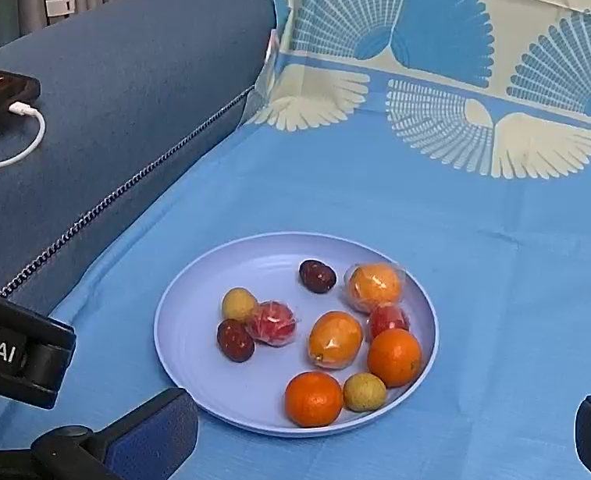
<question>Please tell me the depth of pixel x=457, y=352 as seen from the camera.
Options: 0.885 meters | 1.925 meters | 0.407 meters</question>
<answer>0.407 meters</answer>
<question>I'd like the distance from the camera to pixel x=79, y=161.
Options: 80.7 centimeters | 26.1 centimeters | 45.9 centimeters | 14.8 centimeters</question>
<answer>45.9 centimeters</answer>
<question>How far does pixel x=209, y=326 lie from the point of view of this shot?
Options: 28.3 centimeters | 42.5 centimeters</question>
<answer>42.5 centimeters</answer>
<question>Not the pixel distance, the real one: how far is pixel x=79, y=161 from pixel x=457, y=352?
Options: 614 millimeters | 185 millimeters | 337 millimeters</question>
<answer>337 millimeters</answer>
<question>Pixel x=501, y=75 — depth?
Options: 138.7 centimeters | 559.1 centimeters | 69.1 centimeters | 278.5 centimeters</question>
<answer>69.1 centimeters</answer>
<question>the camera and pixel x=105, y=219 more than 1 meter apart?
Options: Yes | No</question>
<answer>No</answer>
